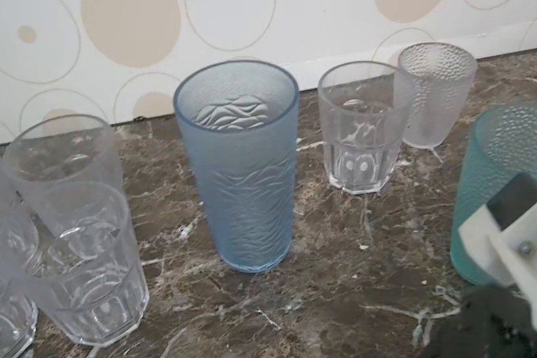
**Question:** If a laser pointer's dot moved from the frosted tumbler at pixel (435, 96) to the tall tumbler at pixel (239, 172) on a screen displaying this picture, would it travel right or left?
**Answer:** left

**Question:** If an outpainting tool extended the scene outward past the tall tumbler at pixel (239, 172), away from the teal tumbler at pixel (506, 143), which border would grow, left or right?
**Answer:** left

